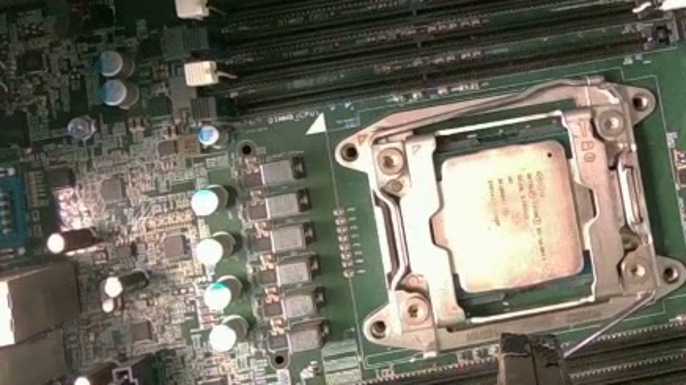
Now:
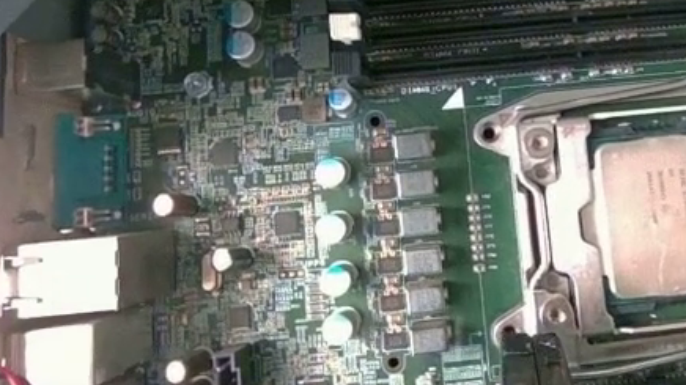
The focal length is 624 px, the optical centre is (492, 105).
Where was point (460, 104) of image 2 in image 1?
[322, 128]
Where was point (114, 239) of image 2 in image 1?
[4, 284]
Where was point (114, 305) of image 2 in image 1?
[10, 340]
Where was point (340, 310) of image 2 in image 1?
[228, 318]
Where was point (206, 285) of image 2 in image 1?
[106, 307]
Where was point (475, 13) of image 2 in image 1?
[330, 43]
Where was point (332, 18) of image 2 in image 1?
[188, 67]
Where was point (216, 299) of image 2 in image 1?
[118, 317]
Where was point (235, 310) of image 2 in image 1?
[136, 325]
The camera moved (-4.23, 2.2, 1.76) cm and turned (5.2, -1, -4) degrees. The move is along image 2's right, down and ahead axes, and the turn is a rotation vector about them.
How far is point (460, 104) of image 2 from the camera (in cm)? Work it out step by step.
Match in image 1: (322, 128)
Lens distortion: small
Corrected for the turn = (322, 128) rotated by (-5.2, 1, 4) degrees = (329, 173)
Shift in x = 329 - 460 = -131 px
Pixels from centre = 329 - 492 = -163 px
Depth = (focal length · move right - pixels from centre · move ahead) / shift = (624 · (-4.23) - (-163) · 1.76) / (-131) = (-2639.52 - (-286.88)) / (-131) = -2352.64 / (-131) = 18.0 cm
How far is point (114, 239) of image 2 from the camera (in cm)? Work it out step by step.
Match in image 1: (4, 284)
Lens distortion: too large to triangulate
Estimated depth ≈ 14.3 cm
